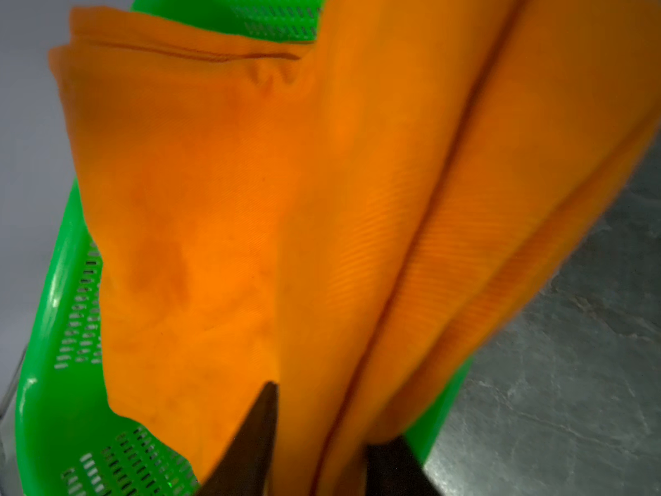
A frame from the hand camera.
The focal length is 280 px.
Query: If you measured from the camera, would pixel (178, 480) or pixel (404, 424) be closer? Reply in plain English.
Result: That would be pixel (404, 424).
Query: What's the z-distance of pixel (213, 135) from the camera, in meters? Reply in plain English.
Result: Approximately 0.157 meters.
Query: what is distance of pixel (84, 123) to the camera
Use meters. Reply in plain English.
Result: Roughly 0.141 meters from the viewpoint.
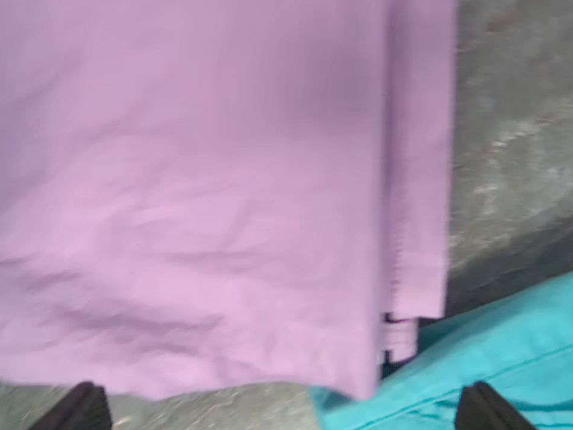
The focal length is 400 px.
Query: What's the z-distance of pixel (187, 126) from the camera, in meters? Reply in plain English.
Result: Approximately 0.182 meters.
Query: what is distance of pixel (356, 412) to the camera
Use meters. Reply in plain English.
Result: Roughly 0.185 meters from the viewpoint.
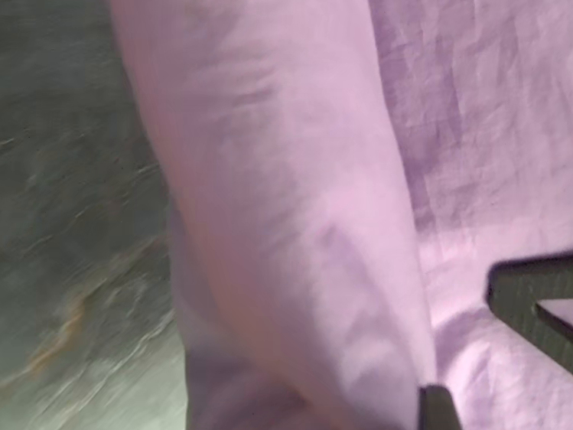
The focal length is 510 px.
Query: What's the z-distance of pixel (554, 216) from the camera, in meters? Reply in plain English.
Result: Approximately 0.139 meters.
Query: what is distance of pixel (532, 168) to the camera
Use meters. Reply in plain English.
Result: Roughly 0.139 meters from the viewpoint.
